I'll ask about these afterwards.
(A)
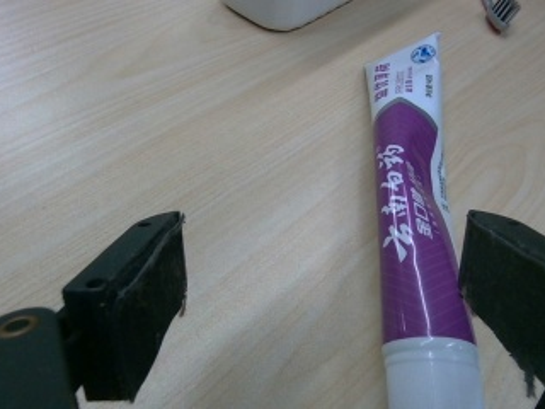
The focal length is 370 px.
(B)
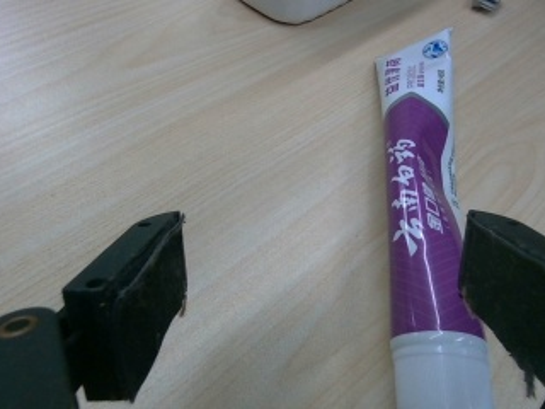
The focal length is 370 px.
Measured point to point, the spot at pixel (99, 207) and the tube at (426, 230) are 129 millimetres apart.
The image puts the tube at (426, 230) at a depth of 124 millimetres.
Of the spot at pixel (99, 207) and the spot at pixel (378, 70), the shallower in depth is the spot at pixel (99, 207).
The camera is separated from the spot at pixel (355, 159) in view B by 178 millimetres.
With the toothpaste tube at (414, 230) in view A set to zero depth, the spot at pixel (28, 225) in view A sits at 27 millimetres.
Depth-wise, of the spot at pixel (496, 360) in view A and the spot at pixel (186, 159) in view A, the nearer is the spot at pixel (496, 360) in view A.
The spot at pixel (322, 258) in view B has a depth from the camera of 147 millimetres.
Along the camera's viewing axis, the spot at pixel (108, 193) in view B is 160 millimetres out.
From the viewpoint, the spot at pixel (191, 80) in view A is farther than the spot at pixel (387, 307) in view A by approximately 89 millimetres.
